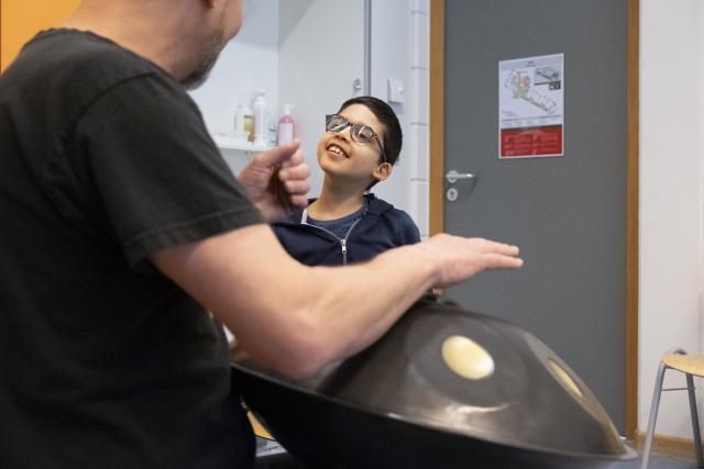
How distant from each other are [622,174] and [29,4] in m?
2.54

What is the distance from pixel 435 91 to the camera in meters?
4.01

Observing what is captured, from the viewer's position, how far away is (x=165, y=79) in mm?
715

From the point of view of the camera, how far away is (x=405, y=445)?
2.36ft

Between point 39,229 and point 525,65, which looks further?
point 525,65

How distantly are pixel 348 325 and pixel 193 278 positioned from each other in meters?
0.14

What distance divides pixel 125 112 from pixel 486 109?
337cm

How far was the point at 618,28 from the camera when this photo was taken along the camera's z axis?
3.54 meters

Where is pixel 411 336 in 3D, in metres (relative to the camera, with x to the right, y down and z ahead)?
(0.06, 0.10, 0.78)

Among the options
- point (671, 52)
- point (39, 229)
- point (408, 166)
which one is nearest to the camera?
point (39, 229)

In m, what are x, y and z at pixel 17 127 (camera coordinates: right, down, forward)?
(-0.30, -0.10, 0.73)

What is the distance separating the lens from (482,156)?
391 cm

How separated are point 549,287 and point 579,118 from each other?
783 millimetres

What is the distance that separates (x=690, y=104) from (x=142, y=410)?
3.03 metres

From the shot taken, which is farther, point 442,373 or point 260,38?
point 260,38

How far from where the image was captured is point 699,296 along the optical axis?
10.7 feet

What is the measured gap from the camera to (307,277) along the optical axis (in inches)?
28.3

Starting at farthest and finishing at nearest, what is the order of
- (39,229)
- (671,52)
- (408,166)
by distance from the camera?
1. (408,166)
2. (671,52)
3. (39,229)

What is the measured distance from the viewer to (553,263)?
3.71m

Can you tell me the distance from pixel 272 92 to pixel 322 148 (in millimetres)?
1447

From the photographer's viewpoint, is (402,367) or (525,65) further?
(525,65)

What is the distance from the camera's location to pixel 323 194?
254 cm

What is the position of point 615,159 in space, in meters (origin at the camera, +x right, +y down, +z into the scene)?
(1.16, -0.33, 3.54)
